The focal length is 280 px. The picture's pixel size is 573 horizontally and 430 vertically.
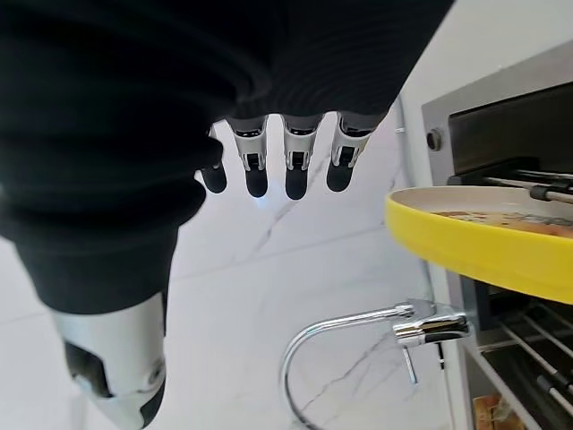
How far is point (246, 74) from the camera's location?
61mm

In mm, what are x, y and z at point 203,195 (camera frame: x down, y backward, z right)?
(-9, -71, -17)

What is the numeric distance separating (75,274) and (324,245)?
488 millimetres

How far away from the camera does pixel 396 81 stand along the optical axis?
7.6 cm

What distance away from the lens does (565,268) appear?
111 millimetres

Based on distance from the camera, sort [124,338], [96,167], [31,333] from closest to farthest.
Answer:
[96,167]
[124,338]
[31,333]

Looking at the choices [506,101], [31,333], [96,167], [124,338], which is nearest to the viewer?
[96,167]

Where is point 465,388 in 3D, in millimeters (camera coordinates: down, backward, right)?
(263, -470, 323)

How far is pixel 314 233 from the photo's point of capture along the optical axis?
0.521 meters

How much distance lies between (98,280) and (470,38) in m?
0.372

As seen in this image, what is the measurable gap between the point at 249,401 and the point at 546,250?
0.645 meters

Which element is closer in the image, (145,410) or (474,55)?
(145,410)

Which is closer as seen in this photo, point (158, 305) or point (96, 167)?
point (96, 167)

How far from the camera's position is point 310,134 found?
138 mm

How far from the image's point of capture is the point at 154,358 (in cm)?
8.0

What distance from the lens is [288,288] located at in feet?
1.814

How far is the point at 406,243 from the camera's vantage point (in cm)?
18.5

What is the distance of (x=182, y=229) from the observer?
1.748ft

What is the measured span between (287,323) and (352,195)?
0.283 m

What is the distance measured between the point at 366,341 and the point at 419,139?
0.397 m

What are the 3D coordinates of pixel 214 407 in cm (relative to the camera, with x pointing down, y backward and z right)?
(38.7, -62.2, -12.5)

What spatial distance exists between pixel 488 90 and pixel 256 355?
1.845ft

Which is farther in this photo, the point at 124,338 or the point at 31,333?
the point at 31,333
